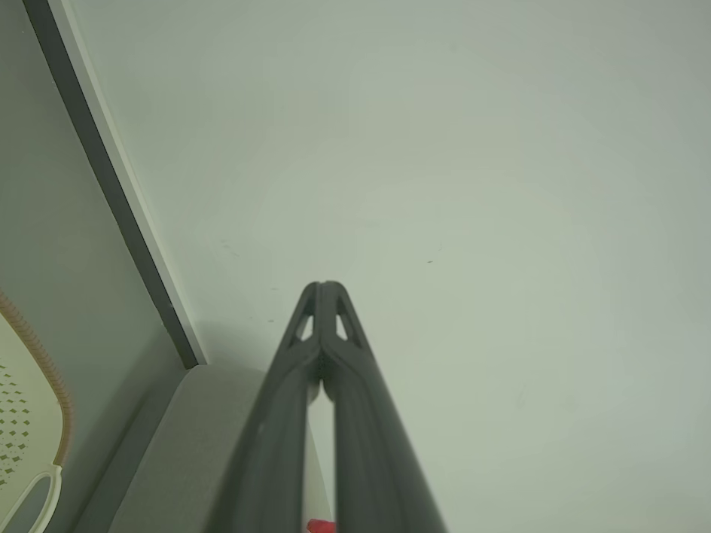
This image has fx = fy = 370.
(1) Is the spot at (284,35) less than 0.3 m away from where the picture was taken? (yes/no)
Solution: no
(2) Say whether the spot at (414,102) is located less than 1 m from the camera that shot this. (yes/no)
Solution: yes
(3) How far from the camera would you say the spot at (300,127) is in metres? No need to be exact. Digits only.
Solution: 0.56
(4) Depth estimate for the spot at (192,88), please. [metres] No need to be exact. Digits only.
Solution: 0.52
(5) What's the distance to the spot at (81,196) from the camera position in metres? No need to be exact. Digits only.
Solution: 0.57
